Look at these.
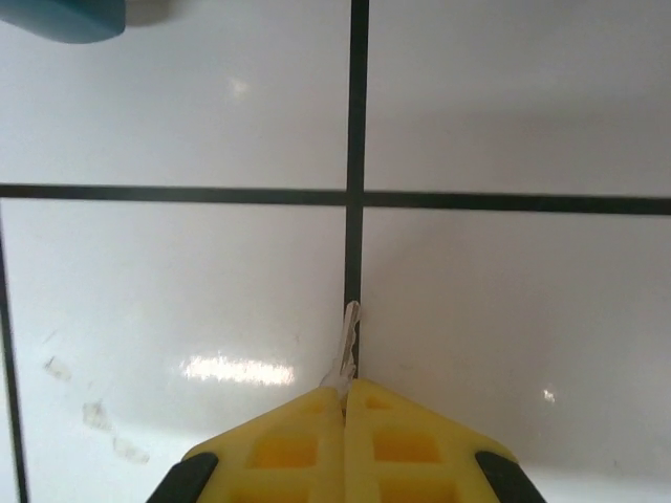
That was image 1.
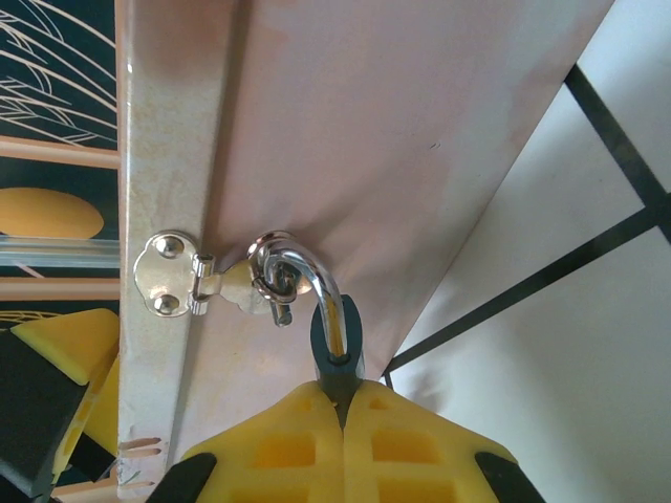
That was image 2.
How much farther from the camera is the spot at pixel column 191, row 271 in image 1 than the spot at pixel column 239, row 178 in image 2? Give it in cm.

2.8 centimeters

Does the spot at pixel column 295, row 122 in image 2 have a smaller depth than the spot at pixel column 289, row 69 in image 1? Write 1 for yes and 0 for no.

1

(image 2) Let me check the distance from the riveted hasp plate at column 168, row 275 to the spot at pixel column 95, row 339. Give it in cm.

10.7 centimeters

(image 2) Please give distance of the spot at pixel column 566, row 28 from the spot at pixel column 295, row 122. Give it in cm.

5.7 centimeters

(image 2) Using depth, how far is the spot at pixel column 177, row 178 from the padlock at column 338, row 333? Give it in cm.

4.4 centimeters

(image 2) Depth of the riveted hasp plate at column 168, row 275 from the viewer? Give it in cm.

8.2 centimeters

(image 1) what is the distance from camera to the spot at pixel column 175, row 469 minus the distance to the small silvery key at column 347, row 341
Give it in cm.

-4.2 centimeters

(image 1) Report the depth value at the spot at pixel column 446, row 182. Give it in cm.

9.3 centimeters

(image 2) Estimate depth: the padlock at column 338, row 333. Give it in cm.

8.8 centimeters

